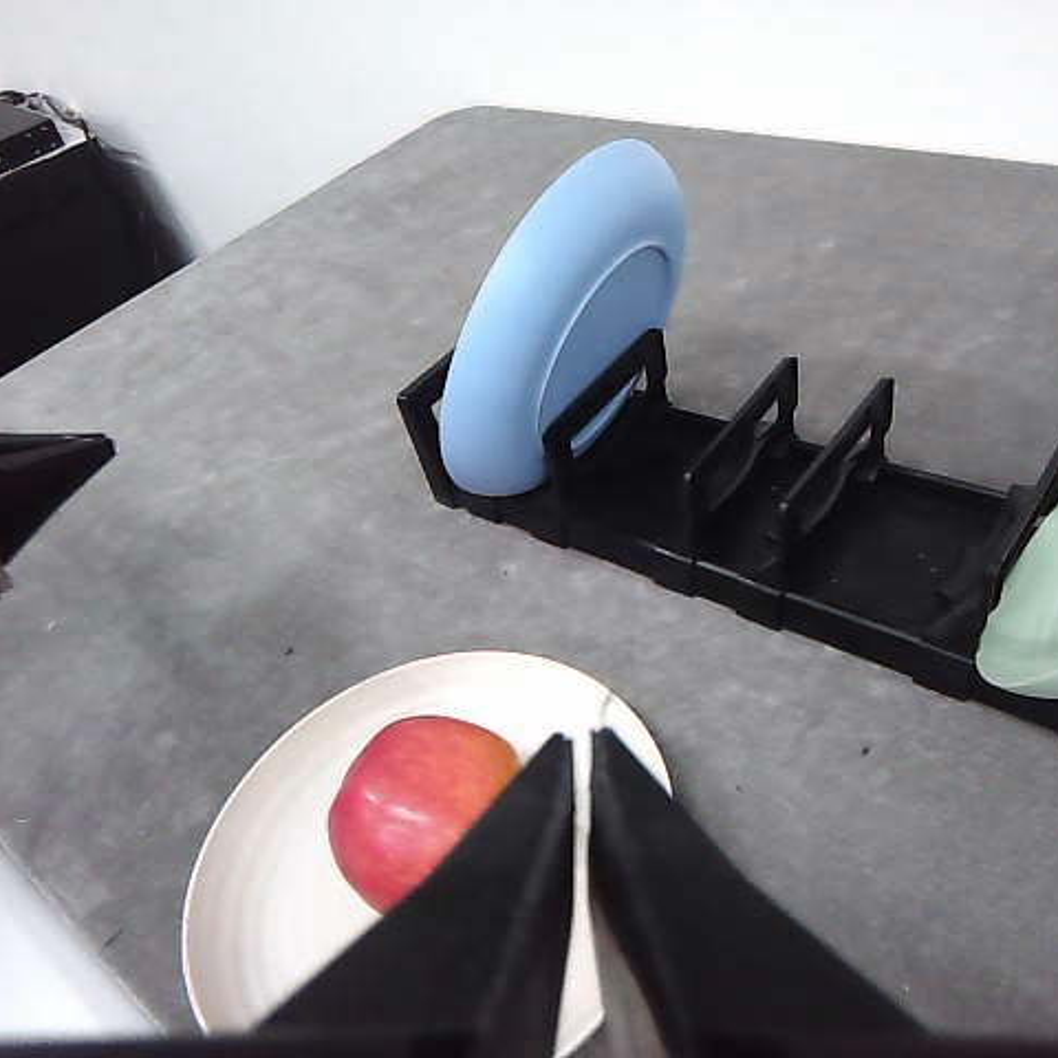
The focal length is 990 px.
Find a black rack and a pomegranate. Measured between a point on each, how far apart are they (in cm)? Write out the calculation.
Black rack: pixel (825, 554), depth ≈ 49.9 cm
Pomegranate: pixel (422, 805), depth ≈ 37.3 cm
Gap in the image plane ≈ 20.3 cm
Depth gap = 49.9 - 37.3 = 12.6 cm
Distance = √(gap in the image plane² + depth gap²) = √(20.3² + 12.6²) = 23.9 cm
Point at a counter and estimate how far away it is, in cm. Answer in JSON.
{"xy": [254, 441], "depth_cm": 69.1}
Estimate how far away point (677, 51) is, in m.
0.888
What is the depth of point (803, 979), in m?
0.072
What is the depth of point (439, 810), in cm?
37.2
